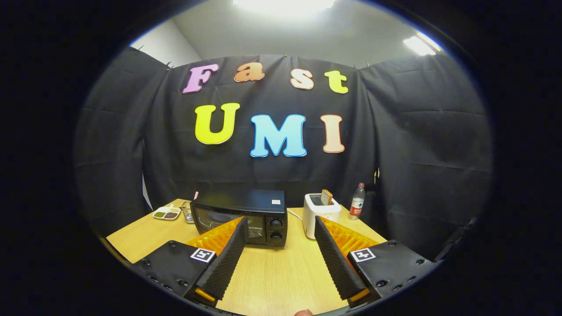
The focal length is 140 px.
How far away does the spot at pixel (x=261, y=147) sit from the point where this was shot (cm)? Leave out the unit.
86

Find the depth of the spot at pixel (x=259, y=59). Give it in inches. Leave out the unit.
32

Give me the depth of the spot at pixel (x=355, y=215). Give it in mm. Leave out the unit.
575

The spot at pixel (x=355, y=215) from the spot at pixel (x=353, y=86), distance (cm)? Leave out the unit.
107

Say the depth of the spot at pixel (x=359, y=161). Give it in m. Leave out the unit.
0.88

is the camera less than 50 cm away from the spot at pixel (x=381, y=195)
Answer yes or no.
no

